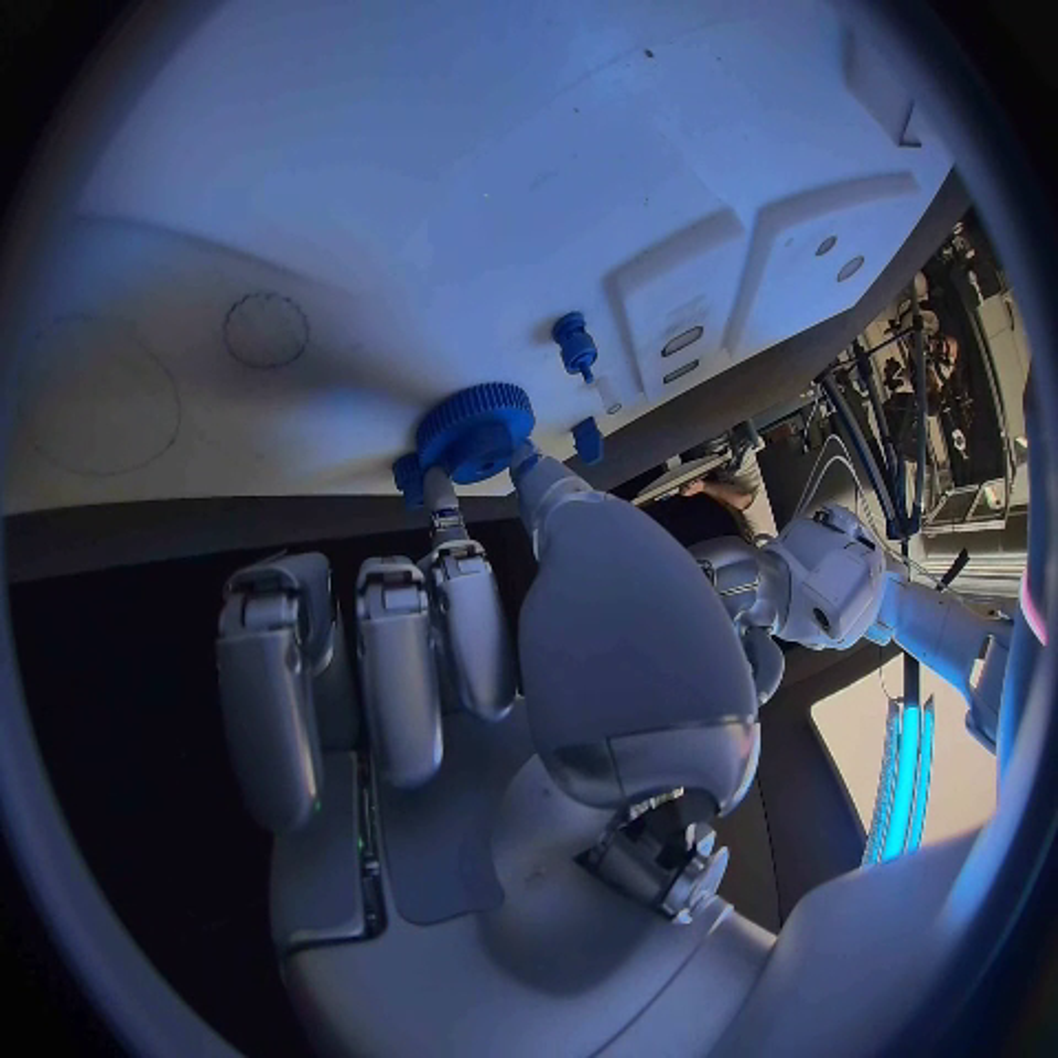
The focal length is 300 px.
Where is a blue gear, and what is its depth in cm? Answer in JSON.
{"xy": [474, 435], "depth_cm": 13.0}
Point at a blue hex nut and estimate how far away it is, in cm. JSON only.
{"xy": [578, 347], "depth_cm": 10.1}
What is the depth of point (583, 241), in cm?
7.1
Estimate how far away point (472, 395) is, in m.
0.12
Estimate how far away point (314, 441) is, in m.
0.10
